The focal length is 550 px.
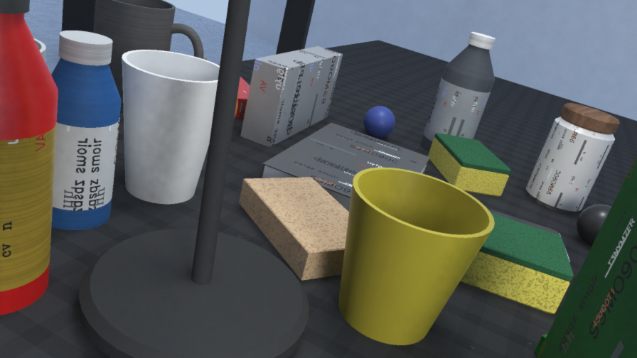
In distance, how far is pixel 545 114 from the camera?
111.1 cm

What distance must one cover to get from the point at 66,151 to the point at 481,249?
11.54 inches

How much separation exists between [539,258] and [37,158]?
13.33 inches

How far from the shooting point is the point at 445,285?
0.32m

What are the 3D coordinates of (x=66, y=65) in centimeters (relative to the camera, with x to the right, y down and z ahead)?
(-15.1, -6.8, 33.2)

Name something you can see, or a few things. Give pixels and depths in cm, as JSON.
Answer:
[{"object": "sponge", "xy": [468, 165], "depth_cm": 59.1}, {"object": "ball", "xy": [379, 121], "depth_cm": 68.4}, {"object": "box", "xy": [289, 94], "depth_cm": 58.5}]

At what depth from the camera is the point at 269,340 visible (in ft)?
0.94

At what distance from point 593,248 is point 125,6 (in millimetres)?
458

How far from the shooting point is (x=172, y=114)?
388 millimetres

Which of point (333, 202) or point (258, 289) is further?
point (333, 202)

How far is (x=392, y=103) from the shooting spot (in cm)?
89.4

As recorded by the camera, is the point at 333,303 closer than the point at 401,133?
Yes

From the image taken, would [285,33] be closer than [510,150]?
No

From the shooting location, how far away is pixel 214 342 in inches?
10.88

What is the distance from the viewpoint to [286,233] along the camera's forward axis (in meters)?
0.39

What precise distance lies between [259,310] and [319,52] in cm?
42.9

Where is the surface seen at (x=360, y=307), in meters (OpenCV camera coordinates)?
(0.025, 0.077, 0.333)

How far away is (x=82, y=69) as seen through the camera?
13.08 inches
